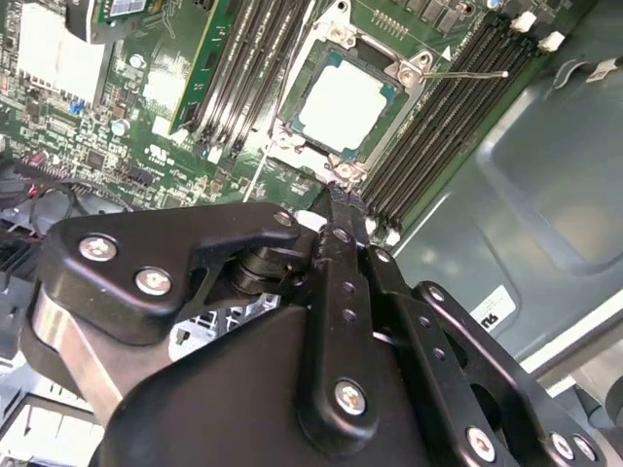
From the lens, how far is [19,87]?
0.784 ft

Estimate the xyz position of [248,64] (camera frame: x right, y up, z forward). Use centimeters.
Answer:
(-3.6, 9.8, 22.6)

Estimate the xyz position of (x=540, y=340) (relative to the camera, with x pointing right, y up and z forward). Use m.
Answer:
(0.093, -0.044, 0.154)

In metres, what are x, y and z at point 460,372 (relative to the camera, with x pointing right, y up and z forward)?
(0.032, -0.030, 0.082)

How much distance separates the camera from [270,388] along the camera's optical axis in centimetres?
6.4

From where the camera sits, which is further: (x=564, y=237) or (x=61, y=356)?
(x=564, y=237)

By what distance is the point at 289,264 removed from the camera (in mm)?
111

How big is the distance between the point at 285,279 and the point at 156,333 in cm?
5.0

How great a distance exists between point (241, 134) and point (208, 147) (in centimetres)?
2.3

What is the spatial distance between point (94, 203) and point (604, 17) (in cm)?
34.6

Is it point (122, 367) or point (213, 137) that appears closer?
point (122, 367)

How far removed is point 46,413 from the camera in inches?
19.84

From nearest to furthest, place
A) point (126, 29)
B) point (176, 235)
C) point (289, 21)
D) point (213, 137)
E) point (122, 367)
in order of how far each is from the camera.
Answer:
point (122, 367), point (176, 235), point (126, 29), point (289, 21), point (213, 137)

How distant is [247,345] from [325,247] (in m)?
0.05

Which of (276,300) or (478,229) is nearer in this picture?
(276,300)

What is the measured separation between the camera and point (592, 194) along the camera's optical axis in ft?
0.54

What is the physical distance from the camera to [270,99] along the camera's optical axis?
0.24 meters

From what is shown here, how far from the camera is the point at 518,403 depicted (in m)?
0.09

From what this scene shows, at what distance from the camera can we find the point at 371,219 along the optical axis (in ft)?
0.89

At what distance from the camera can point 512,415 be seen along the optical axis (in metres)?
0.09

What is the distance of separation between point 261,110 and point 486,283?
165 mm

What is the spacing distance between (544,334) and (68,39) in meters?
0.28

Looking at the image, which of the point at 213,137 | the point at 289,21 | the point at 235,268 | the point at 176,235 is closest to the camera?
the point at 176,235
